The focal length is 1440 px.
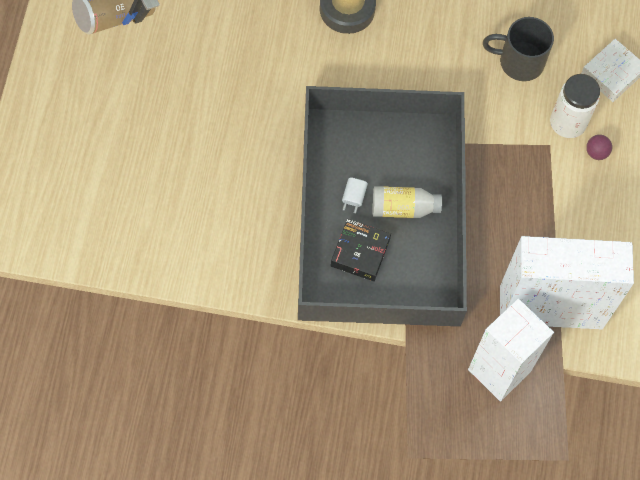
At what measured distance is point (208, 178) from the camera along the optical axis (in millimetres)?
2377

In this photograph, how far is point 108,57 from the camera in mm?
2455

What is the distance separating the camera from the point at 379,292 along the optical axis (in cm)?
230.8

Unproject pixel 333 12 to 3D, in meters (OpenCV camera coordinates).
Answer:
(0.023, -0.388, 2.462)

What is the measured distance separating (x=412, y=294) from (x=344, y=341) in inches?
26.86

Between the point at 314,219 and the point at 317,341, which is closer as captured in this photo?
the point at 314,219

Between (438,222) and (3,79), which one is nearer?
(438,222)

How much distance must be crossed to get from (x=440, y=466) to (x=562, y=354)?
26.50 inches

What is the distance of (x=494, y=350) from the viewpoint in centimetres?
211.3

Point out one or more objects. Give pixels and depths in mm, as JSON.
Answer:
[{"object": "mug", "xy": [523, 48], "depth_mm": 2483}]

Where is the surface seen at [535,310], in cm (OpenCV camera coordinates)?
(33.3, 10.9, 223.1)

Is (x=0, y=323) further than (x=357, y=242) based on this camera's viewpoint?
Yes

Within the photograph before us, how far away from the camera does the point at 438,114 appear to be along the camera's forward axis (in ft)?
7.975

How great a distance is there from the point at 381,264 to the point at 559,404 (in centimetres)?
35.8

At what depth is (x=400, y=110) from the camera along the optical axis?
2.423 m

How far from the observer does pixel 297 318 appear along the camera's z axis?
2.291 m

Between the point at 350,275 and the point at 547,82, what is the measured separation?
0.493 metres

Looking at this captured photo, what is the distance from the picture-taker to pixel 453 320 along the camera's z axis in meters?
2.268
